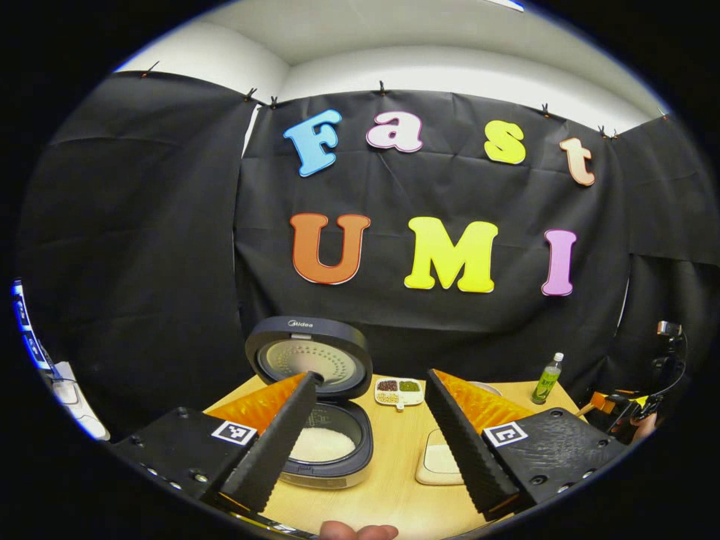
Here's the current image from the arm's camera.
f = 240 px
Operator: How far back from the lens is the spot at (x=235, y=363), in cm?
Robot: About 93.4 cm from the camera.
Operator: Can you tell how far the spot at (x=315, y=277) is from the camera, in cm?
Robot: 92.2 cm from the camera.
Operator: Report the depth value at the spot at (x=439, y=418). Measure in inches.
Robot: Roughly 4.1 in from the viewpoint.
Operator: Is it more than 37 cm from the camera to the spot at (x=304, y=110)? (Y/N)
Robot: Y
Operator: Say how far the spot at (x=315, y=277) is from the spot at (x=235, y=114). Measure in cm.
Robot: 95.5 cm or so.
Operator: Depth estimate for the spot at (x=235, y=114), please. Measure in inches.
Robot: About 30.2 in.
